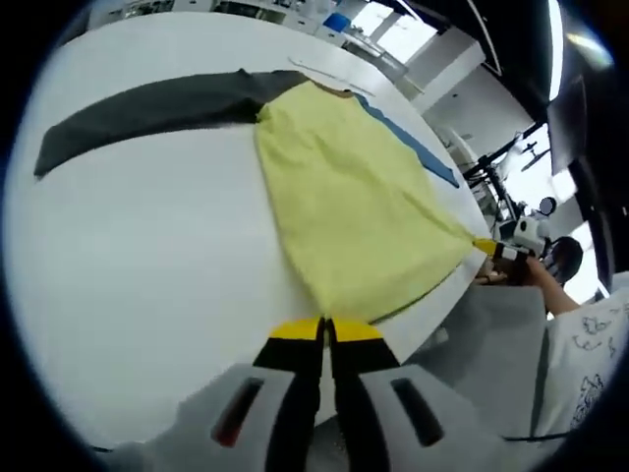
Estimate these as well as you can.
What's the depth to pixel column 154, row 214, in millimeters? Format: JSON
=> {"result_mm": 118}
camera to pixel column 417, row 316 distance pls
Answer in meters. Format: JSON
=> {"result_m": 0.218}
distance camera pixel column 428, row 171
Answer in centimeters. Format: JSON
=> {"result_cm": 45.9}
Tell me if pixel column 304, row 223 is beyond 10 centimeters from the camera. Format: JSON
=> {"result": true}
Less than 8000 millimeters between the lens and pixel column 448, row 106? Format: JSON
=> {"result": true}
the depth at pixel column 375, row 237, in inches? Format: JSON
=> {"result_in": 9.0}
